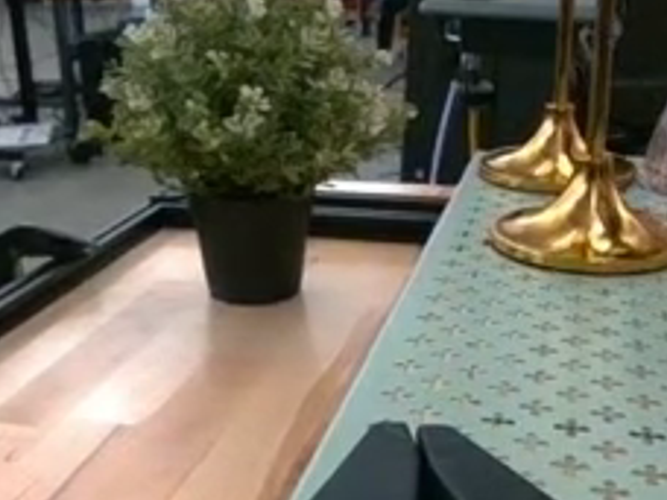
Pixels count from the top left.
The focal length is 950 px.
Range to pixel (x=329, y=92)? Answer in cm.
57.6 cm

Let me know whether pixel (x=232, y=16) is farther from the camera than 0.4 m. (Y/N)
Y

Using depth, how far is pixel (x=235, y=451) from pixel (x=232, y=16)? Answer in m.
0.259 m

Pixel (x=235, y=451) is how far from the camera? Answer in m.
0.454 m

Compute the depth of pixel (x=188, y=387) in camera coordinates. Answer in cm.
51.4 cm

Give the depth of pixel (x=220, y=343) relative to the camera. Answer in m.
0.558 m

